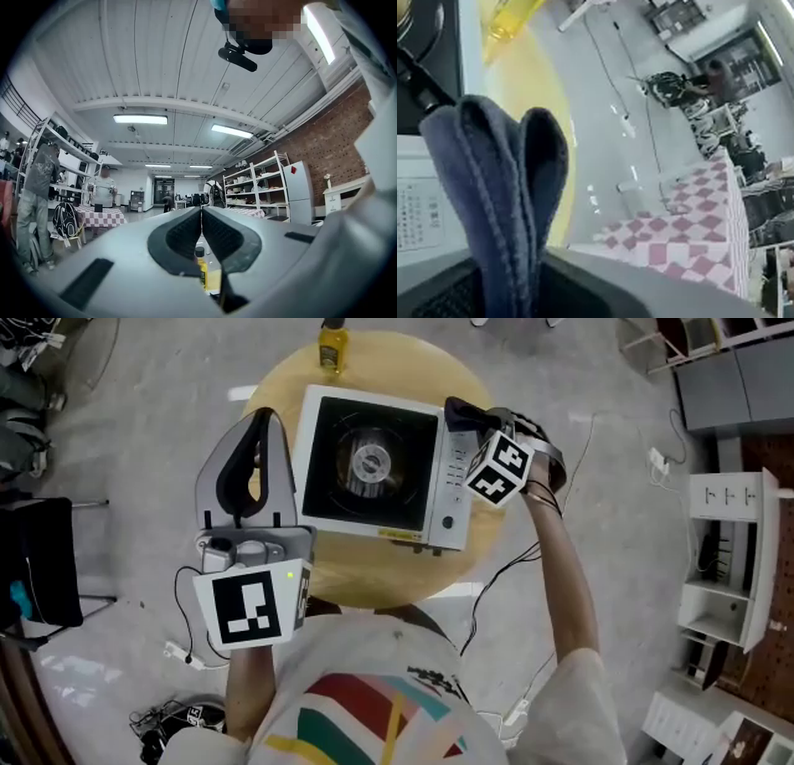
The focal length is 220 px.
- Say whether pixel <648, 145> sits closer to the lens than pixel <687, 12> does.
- Yes.
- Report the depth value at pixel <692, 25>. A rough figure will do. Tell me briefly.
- Roughly 5.0m.
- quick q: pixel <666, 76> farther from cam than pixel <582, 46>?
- Yes.
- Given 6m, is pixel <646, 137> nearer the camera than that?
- Yes.
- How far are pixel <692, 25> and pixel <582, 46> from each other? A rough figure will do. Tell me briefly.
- About 4.4m apart.
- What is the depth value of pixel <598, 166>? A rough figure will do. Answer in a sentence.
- I'd say 1.7m.
